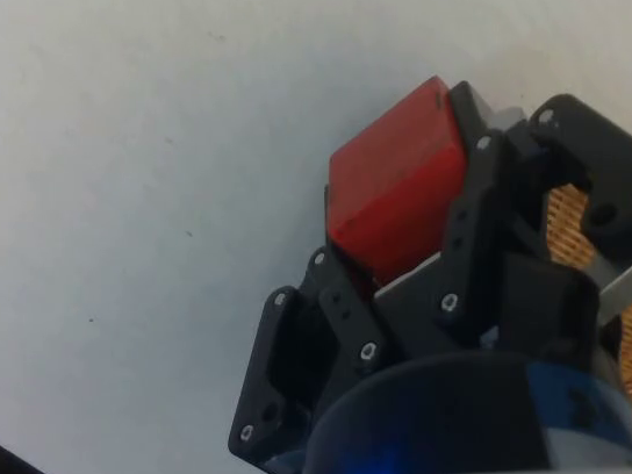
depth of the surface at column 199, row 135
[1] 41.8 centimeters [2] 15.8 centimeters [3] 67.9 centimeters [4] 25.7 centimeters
[1] 41.8 centimeters
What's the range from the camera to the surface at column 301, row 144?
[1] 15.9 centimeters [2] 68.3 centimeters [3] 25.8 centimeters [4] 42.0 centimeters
[4] 42.0 centimeters
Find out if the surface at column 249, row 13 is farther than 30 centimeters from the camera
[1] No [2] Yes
[2] Yes
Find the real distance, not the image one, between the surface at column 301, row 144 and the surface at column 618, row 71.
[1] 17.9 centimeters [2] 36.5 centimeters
[1] 17.9 centimeters
